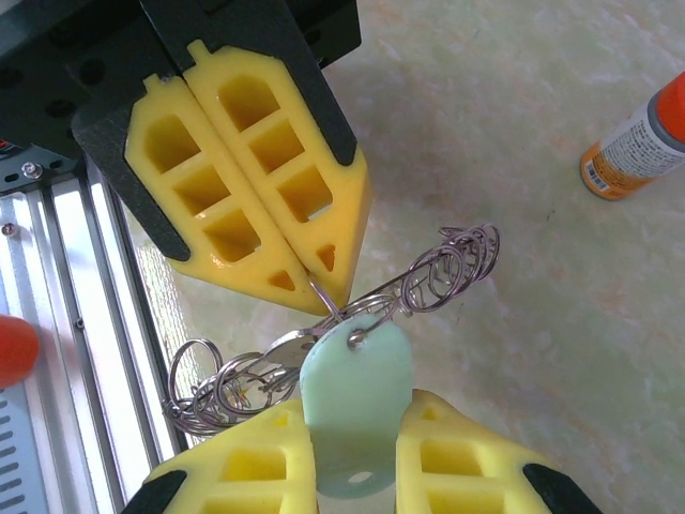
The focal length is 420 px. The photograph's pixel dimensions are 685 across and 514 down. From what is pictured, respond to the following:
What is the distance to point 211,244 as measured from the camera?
96mm

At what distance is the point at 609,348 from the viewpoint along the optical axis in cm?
32.9

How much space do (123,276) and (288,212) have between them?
0.281 metres

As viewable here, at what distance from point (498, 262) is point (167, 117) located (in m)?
0.302

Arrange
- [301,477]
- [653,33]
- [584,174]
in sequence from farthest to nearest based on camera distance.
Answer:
[653,33] → [584,174] → [301,477]

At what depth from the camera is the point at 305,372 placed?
0.256 feet

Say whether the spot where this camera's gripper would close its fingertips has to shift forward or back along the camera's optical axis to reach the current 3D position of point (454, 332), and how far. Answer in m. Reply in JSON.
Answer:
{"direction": "forward", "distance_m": 0.233}

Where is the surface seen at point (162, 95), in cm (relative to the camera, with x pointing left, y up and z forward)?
(4.0, 3.5, 8.9)

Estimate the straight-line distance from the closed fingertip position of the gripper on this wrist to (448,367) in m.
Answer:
0.244

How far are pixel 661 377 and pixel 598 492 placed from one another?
10.3 centimetres

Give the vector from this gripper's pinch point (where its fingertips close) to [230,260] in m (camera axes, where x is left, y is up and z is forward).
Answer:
(0.029, 0.036, 0.006)

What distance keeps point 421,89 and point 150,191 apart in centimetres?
33.9

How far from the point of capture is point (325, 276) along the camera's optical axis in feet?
0.330

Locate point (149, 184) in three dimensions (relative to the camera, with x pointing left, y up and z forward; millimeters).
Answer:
(44, 16, 93)

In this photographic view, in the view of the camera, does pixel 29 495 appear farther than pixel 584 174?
No

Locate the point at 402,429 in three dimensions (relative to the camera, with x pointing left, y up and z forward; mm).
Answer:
(-10, -31, 75)

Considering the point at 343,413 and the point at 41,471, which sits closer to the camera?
the point at 343,413

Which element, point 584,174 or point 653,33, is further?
point 653,33

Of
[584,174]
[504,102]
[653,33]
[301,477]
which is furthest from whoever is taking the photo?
[653,33]

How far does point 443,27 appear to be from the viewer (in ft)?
1.311

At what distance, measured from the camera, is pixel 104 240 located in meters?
0.332

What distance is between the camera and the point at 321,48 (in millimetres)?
137

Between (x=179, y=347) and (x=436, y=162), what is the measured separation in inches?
10.15

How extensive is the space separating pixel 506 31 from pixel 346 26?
1.127 ft

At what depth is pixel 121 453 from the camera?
295 millimetres

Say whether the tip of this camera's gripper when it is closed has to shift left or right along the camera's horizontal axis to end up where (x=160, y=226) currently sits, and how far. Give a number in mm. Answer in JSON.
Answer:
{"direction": "left", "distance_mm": 44}

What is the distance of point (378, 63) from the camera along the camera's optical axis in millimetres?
385
